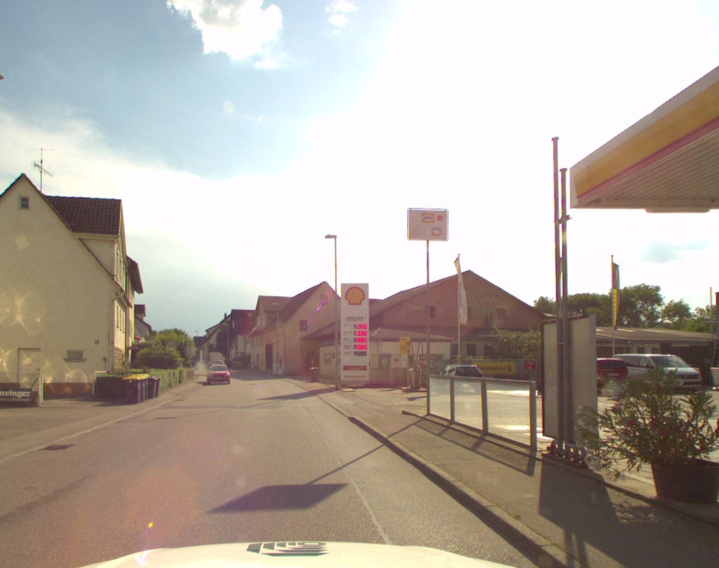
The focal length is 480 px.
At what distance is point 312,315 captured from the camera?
5716 cm

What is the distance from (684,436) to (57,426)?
1228 centimetres

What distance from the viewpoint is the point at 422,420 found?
11503 mm

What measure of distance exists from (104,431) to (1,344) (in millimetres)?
14131

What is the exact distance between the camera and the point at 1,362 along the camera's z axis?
19.7 metres

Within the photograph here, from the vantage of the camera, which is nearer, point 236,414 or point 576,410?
point 576,410

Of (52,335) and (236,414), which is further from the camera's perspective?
(52,335)

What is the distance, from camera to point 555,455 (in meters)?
6.78

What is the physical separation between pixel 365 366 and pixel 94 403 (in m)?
15.8

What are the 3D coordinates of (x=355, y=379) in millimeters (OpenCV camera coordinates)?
(-366, 5670, 28982)

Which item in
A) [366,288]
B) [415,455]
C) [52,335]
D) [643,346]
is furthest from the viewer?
[643,346]

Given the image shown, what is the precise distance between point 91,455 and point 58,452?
2.99 feet

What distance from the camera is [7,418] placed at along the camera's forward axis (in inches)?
474

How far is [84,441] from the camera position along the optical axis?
8.75 metres

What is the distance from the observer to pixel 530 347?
126 feet

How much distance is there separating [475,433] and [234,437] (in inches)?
184

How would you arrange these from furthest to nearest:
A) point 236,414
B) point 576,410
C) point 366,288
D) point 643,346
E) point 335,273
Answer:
1. point 643,346
2. point 366,288
3. point 335,273
4. point 236,414
5. point 576,410

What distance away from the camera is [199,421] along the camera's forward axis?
12.5 m

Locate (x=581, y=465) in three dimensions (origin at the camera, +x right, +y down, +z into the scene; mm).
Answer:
(2622, 2184, 6093)

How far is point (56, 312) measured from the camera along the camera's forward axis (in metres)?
21.0

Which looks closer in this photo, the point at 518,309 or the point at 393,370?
the point at 393,370

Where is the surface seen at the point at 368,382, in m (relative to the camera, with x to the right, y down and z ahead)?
(0.41, 5.88, 29.16)

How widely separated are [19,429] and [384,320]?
124 ft
